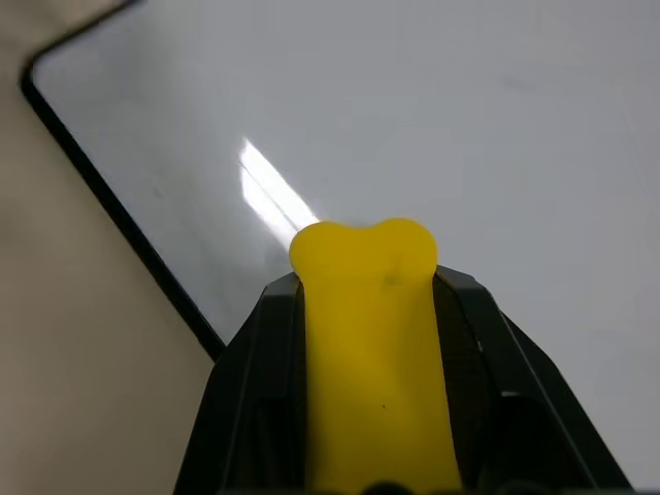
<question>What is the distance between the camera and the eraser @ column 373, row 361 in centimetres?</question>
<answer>8</answer>
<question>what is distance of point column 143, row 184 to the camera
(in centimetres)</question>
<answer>13</answer>
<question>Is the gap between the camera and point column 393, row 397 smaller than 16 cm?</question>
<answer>yes</answer>
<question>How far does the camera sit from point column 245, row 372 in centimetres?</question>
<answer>6</answer>
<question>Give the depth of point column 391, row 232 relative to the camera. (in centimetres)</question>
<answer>9</answer>
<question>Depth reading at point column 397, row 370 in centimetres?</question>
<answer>8</answer>
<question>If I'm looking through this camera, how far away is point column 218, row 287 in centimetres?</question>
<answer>12</answer>
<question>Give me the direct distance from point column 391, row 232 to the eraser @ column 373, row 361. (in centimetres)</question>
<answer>3</answer>
